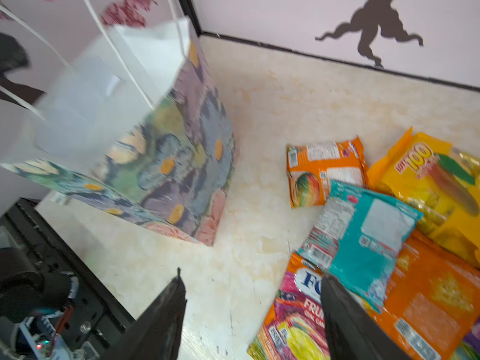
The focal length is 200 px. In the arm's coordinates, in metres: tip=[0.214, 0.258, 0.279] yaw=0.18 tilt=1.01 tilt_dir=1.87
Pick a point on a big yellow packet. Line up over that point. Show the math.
Big yellow packet: pixel (458, 193)
Where the gripper would land: (280, 294)
Offset right in the image ≈ 0.271 m
Offset up in the image ≈ 0.117 m
Image right, in the arm's axes = (cos(yaw), sin(yaw)) = (cos(0.18), sin(0.18)) = (0.984, 0.179)
Image up, in the arm's axes = (-sin(yaw), cos(yaw)) = (-0.179, 0.984)
Move = offset right * image right + offset up * image up = 0.271 * (0.984, 0.179) + 0.117 * (-0.179, 0.984) = (0.246, 0.164) m
Target = tip + move = (0.214, 0.258) + (0.246, 0.164) = (0.460, 0.422) m
Distance to move = sqrt(0.246^2 + 0.164^2) = 0.296 m
Lined up already (within 0.02 m)? 0.296 >= 0.02, so no
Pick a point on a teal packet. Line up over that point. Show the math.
Teal packet: pixel (368, 243)
Where the gripper would land: (280, 294)
Offset right in the image ≈ 0.138 m
Offset up in the image ≈ 0.060 m
Image right, in the arm's axes = (cos(yaw), sin(yaw)) = (cos(0.18), sin(0.18)) = (0.984, 0.179)
Image up, in the arm's axes = (-sin(yaw), cos(yaw)) = (-0.179, 0.984)
Move = offset right * image right + offset up * image up = 0.138 * (0.984, 0.179) + 0.060 * (-0.179, 0.984) = (0.125, 0.084) m
Target = tip + move = (0.214, 0.258) + (0.125, 0.084) = (0.339, 0.342) m
Distance to move = sqrt(0.125^2 + 0.084^2) = 0.151 m
Lined up already (within 0.02 m)? 0.151 >= 0.02, so no
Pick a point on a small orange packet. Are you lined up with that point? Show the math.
Small orange packet: pixel (325, 167)
Where the gripper would land: (280, 294)
Offset right in the image ≈ 0.100 m
Offset up in the image ≈ 0.194 m
Image right, in the arm's axes = (cos(yaw), sin(yaw)) = (cos(0.18), sin(0.18)) = (0.984, 0.179)
Image up, in the arm's axes = (-sin(yaw), cos(yaw)) = (-0.179, 0.984)
Move = offset right * image right + offset up * image up = 0.100 * (0.984, 0.179) + 0.194 * (-0.179, 0.984) = (0.064, 0.209) m
Target = tip + move = (0.214, 0.258) + (0.064, 0.209) = (0.278, 0.467) m
Distance to move = sqrt(0.064^2 + 0.209^2) = 0.219 m
Lined up (within 0.02 m)? 0.219 >= 0.02, so no
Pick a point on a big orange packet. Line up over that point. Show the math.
Big orange packet: pixel (432, 296)
Where the gripper would land: (280, 294)
Offset right in the image ≈ 0.206 m
Offset up in the image ≈ -0.004 m
Image right, in the arm's axes = (cos(yaw), sin(yaw)) = (cos(0.18), sin(0.18)) = (0.984, 0.179)
Image up, in the arm's axes = (-sin(yaw), cos(yaw)) = (-0.179, 0.984)
Move = offset right * image right + offset up * image up = 0.206 * (0.984, 0.179) + (-0.004) * (-0.179, 0.984) = (0.203, 0.033) m
Target = tip + move = (0.214, 0.258) + (0.203, 0.033) = (0.417, 0.291) m
Distance to move = sqrt(0.203^2 + 0.033^2) = 0.206 m
Lined up already (within 0.02 m)? 0.206 >= 0.02, so no
